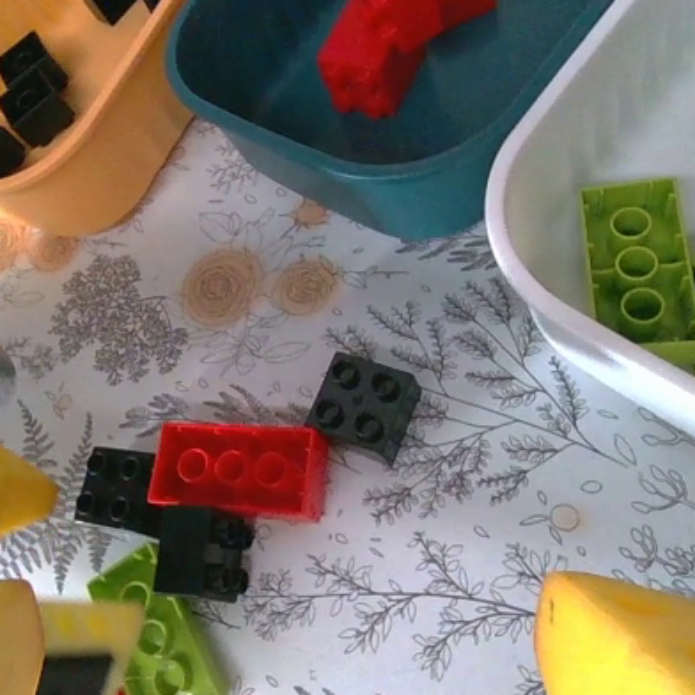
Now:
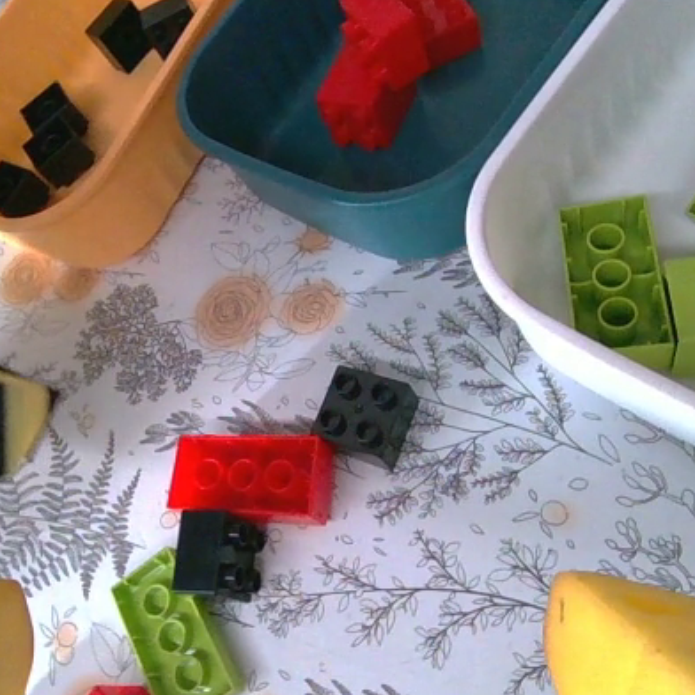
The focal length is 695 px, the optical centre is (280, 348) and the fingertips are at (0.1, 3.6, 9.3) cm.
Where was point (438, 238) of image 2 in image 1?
[446, 216]
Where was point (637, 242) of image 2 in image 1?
[664, 228]
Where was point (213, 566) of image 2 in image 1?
[199, 566]
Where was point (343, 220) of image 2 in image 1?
[343, 193]
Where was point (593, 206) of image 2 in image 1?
[617, 187]
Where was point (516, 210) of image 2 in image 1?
[538, 188]
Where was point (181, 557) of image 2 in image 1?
[164, 555]
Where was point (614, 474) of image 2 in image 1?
[630, 477]
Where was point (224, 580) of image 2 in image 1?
[209, 582]
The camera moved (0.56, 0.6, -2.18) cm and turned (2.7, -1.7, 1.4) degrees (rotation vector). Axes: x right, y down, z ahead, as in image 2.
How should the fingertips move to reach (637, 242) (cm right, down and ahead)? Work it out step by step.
Match in image 1: (664, 228)
Lens distortion: small
Without the rotation = (664, 228) rotated by (-2.7, 1.7, -1.4) degrees = (686, 250)
Disparity in x = 686 - 637 = 49 px
Pixels from centre = 686 - 280 = 406 px
Depth = (focal length * move right - pixels from centre * move ahead) / disparity = (695 * 0.56 - 406 * (-2.18)) / 49 = (389.2 - (-885.08)) / 49 = 1274.28 / 49 = 26.0 cm
Right of the camera ≈ 13.6 cm
Down from the camera ≈ -4.0 cm
From the fingertips = (right, down, depth) - fingertips = (13.6, -4.0, 26.0) - (0.1, 3.6, 9.3) = (13.5, -7.6, 16.7) cm
Is that point where the fingertips would close? no
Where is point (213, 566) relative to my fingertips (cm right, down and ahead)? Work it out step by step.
Match in image 1: (199, 566)
Lens distortion: small
Without the rotation = (199, 566) rotated by (-2.7, 1.7, -1.4) degrees = (225, 604)
Disparity in y = 604 - 566 = 38 px
Pixels from centre = 604 - 348 = 256 px
Depth = (focal length * move down - pixels from centre * move ahead) / disparity = (695 * 0.6 - 256 * (-2.18)) / 38 = (417 - (-558.08)) / 38 = 975.08 / 38 = 25.7 cm
Right of the camera = (x - centre x) * depth / focal length = (213 - 280) * 25.7 / 695 = -2.5 cm
Down from the camera = (y - centre y) * depth / focal length = (566 - 348) * 25.7 / 695 = 8.1 cm
From the fingertips = (right, down, depth) - fingertips = (-2.5, 8.1, 25.7) - (0.1, 3.6, 9.3) = (-2.6, 4.5, 16.4) cm
Is that point where the fingertips would close? no
